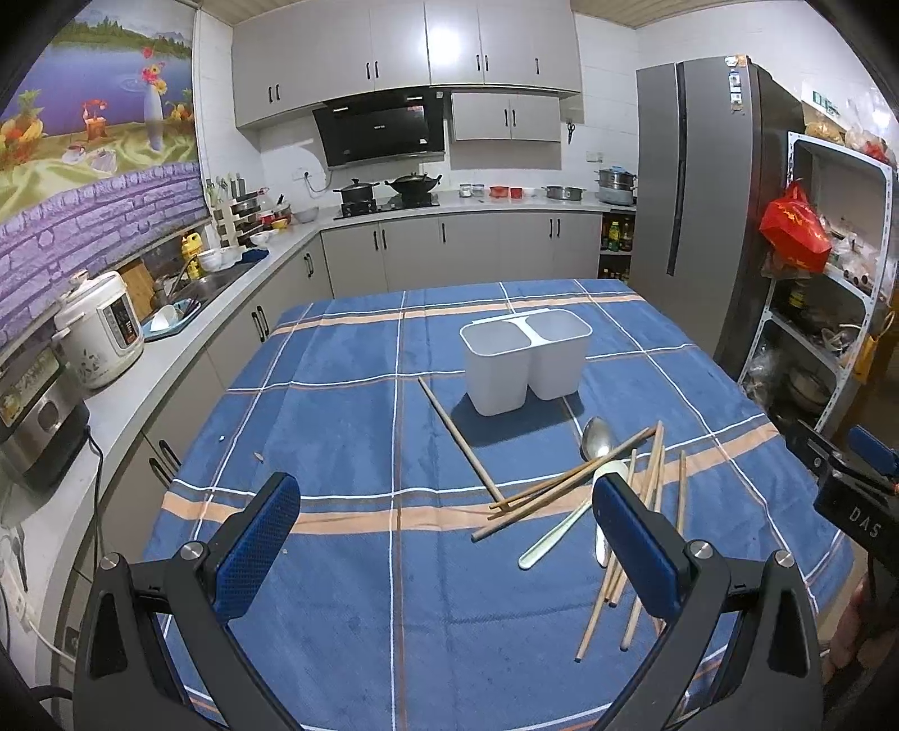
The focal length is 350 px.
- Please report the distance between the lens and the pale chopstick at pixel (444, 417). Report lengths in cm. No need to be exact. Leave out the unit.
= 42
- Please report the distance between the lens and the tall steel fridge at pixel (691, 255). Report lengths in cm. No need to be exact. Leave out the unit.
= 136
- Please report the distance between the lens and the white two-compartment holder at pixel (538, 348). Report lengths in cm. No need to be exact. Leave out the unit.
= 37
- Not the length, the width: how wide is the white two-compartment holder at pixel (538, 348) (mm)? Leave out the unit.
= 106
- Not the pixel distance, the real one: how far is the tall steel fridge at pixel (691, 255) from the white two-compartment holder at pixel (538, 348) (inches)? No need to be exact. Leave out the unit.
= 63
